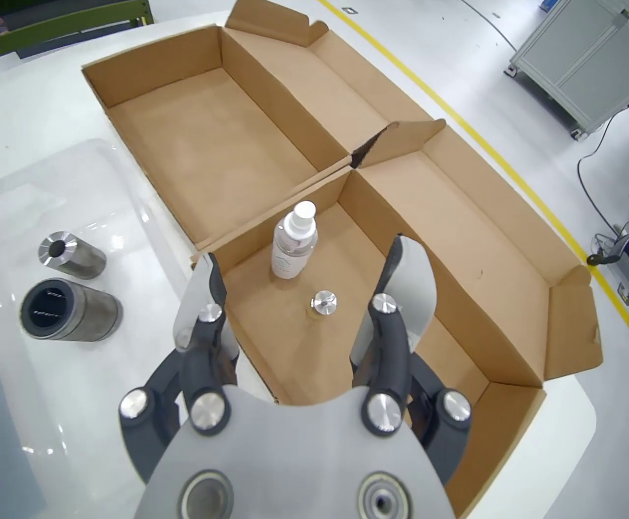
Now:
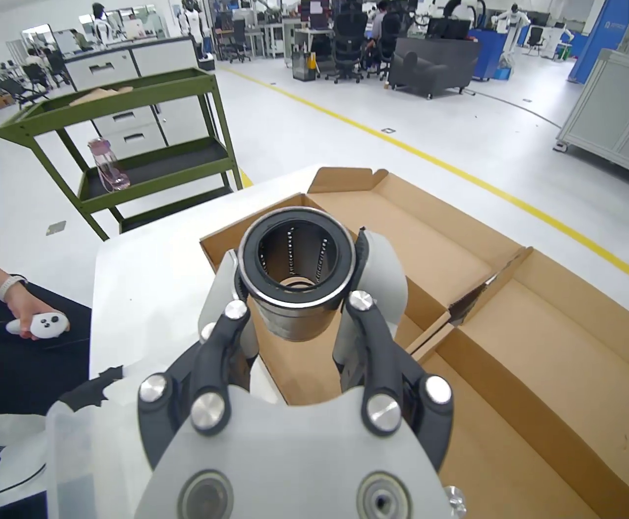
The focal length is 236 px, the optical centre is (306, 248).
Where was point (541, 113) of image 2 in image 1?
[505, 33]
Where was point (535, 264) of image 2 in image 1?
[444, 140]
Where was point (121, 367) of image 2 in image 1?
out of view
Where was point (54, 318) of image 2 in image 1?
out of view
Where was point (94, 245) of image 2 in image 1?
out of view
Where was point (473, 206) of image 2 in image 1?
hidden
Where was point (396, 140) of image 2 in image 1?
[355, 24]
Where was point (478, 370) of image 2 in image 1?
[369, 212]
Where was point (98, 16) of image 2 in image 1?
out of view
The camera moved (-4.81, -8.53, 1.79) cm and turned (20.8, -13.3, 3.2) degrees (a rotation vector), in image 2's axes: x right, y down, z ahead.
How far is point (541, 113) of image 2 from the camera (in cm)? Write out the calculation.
Match in image 1: (505, 33)
Lens distortion: too large to triangulate
Depth by eye ≈ 231.5 cm
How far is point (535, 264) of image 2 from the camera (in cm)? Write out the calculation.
Match in image 1: (444, 140)
Lens distortion: too large to triangulate
Depth by eye ≈ 34.5 cm
